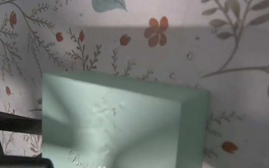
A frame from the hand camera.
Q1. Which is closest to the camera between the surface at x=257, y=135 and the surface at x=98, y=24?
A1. The surface at x=257, y=135.

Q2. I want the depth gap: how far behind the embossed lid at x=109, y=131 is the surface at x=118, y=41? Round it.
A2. Approx. 4 centimeters.

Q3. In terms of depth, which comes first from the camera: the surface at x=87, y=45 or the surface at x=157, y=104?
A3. The surface at x=157, y=104.

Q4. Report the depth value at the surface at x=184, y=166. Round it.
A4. Approx. 9 centimeters.

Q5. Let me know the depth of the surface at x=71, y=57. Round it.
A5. Approx. 17 centimeters.

